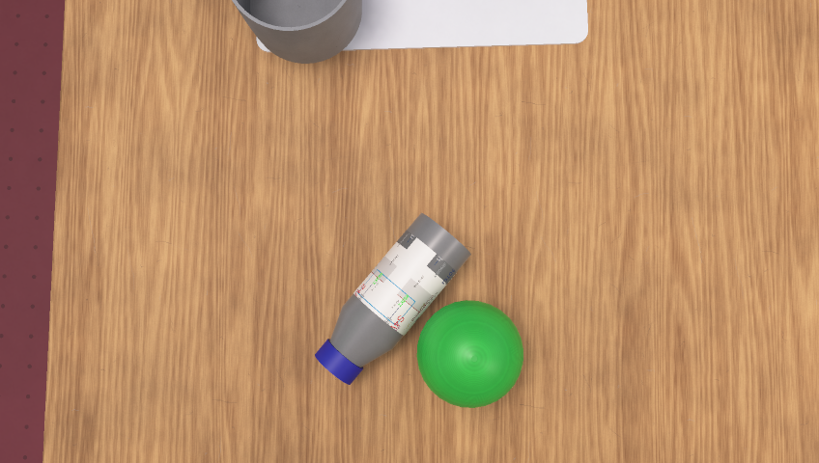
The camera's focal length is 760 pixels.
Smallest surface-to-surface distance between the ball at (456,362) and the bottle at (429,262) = 0.6 cm
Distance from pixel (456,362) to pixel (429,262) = 6.5 cm
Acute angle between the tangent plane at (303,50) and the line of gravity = 1°
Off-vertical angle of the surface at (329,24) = 0°
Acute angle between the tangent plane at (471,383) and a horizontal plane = 26°
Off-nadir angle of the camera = 4°
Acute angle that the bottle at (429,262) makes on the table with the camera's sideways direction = 50°
